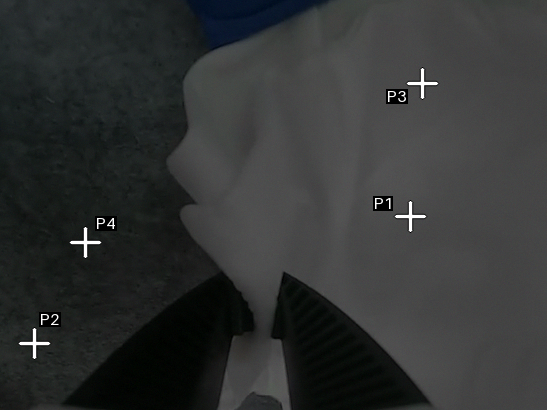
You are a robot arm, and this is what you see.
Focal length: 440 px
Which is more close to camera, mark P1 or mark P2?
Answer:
mark P1
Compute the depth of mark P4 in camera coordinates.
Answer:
about 0.175 m
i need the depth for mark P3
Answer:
about 0.130 m
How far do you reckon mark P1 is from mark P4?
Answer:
about 0.121 m
